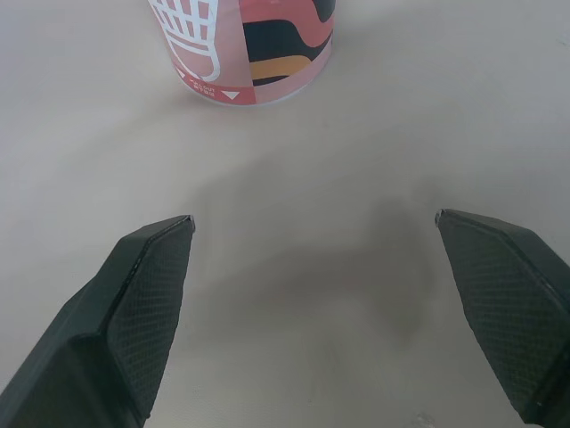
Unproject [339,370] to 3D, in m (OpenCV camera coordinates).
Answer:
(0.016, 0.047, 0.104)

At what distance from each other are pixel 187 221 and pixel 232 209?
0.031 m

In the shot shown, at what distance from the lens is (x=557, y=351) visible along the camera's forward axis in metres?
0.059

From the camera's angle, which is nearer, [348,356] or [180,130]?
[348,356]

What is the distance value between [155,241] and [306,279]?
0.184ft

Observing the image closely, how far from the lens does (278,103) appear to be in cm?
14.4

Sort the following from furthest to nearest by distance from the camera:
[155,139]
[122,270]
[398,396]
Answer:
1. [155,139]
2. [398,396]
3. [122,270]

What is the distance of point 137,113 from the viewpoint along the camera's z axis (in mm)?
142

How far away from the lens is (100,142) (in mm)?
138

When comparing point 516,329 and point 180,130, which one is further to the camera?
point 180,130

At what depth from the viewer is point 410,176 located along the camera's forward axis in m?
0.130

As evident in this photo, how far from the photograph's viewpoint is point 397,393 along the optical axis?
0.101 meters

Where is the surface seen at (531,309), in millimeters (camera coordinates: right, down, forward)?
(45, 18, 64)

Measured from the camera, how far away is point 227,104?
14.2 cm

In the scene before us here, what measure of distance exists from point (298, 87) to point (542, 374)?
12.1 cm

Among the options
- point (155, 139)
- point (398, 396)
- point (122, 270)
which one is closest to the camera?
point (122, 270)

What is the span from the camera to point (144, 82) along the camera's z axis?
14.8 centimetres

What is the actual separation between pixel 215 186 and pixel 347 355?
0.240ft

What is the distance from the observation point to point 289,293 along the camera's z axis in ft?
0.373

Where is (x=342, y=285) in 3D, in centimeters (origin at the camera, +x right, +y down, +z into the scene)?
(1.8, 2.4, 11.5)

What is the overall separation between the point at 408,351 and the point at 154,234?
0.081m

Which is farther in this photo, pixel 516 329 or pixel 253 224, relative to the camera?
pixel 253 224
